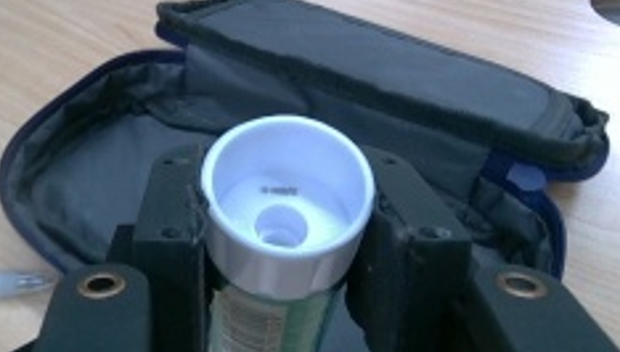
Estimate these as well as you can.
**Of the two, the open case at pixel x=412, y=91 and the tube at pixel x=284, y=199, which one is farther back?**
Between the tube at pixel x=284, y=199 and the open case at pixel x=412, y=91, the one that lies farther from the camera is the open case.

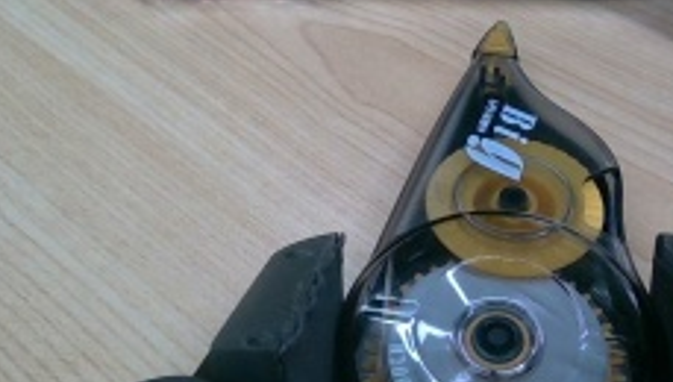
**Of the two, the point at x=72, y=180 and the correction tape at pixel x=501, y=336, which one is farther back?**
Between the correction tape at pixel x=501, y=336 and the point at x=72, y=180, the one that lies farther from the camera is the point at x=72, y=180.

